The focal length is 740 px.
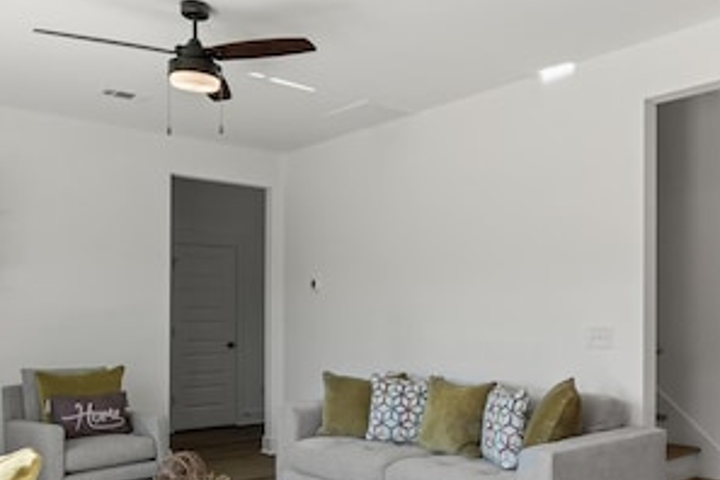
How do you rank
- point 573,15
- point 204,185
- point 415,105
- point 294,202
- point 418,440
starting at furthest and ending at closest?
1. point 204,185
2. point 294,202
3. point 415,105
4. point 418,440
5. point 573,15

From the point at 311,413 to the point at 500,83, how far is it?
2395 millimetres

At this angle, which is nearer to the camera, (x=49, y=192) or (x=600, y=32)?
(x=600, y=32)

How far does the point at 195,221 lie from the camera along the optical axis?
328 inches

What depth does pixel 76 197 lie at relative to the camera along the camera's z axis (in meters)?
5.80

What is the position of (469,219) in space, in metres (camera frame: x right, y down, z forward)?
(0.74, -0.13, 4.91)

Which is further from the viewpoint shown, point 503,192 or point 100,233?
point 100,233

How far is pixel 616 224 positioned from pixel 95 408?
3431 mm

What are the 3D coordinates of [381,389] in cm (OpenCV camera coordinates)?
(14, 91, 445)

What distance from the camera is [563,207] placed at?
4253 mm

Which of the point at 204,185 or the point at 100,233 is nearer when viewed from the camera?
the point at 100,233

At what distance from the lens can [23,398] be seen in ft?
17.0

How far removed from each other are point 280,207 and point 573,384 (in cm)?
377

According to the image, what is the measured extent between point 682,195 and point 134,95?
3677 millimetres

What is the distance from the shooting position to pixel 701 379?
452 centimetres

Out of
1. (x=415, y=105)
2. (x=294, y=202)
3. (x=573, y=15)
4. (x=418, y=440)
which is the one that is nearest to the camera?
(x=573, y=15)

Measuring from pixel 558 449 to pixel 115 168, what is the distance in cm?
422

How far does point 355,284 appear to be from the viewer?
5.89m

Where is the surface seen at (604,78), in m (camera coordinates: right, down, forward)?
(1.35, -0.88, 4.05)

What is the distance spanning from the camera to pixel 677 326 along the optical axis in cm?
474

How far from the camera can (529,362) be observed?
4.37m

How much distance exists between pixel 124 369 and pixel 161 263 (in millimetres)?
917

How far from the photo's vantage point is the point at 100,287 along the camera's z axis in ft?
19.2
